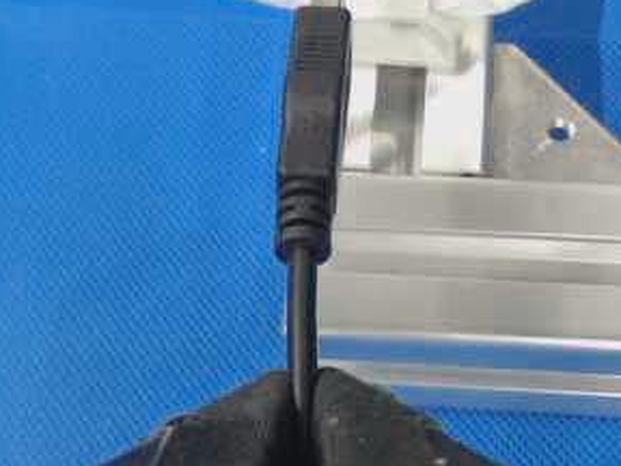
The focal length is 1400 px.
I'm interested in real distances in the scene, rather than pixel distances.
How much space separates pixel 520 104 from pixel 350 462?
0.142 m

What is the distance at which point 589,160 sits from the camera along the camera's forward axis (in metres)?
0.238

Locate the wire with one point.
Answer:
(311, 141)

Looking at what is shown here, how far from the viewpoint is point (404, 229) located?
228 mm

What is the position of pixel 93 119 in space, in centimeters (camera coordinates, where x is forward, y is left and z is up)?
(27.5, 4.2, 2.2)

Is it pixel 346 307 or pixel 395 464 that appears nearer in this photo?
pixel 395 464

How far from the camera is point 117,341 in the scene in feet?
0.821

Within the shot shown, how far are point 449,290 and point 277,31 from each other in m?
0.085

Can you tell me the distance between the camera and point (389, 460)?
4.34 inches

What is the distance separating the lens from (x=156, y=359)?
0.248 meters

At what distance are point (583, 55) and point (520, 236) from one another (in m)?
0.064

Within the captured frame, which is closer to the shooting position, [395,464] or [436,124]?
[395,464]

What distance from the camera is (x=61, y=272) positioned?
0.258 meters

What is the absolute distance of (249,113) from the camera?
274 mm

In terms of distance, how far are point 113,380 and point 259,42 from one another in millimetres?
77

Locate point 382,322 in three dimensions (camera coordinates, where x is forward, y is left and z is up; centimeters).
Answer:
(21.7, -1.1, -1.4)

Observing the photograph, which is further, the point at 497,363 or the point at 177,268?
the point at 177,268

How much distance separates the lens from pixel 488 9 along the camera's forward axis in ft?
0.788
